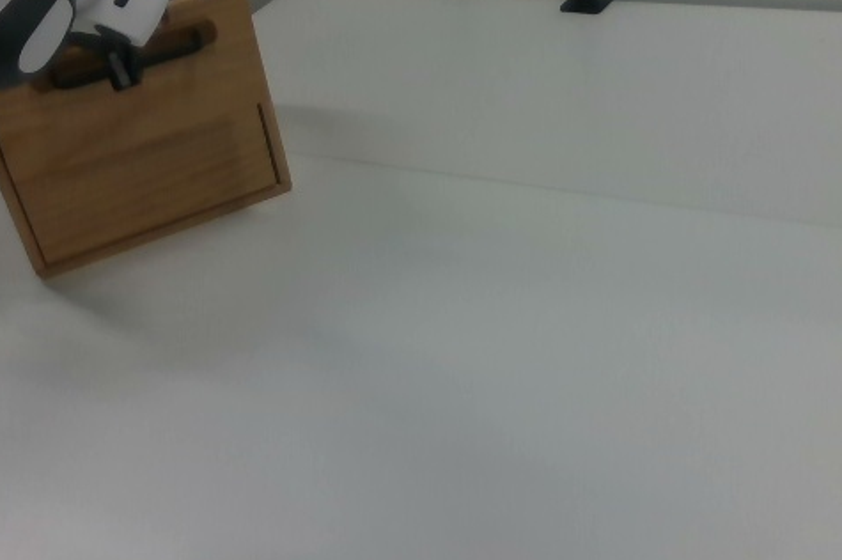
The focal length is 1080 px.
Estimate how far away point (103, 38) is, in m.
1.026
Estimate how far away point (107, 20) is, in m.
0.958
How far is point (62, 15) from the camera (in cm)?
88.5
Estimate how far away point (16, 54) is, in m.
0.855
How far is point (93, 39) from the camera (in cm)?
102.4
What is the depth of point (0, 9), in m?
0.840
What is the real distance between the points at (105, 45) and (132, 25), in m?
0.089
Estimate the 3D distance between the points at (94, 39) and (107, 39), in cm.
1.2
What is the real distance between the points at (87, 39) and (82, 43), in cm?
1.2
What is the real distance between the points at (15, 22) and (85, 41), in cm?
18.0
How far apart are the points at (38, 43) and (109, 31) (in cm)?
10.5
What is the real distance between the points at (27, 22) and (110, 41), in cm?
18.7
